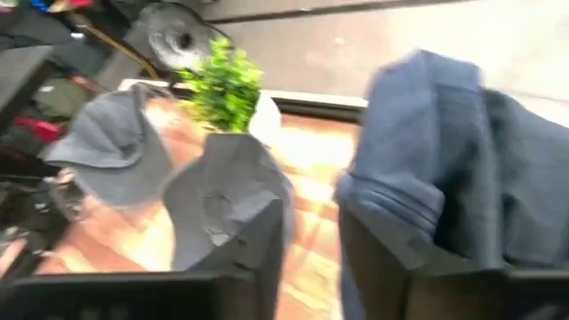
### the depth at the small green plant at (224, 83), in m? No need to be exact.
0.37 m.

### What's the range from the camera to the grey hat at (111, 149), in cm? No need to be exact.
55 cm.

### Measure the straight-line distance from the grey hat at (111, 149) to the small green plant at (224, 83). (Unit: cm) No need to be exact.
33 cm.

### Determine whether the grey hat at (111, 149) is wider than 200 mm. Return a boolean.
False

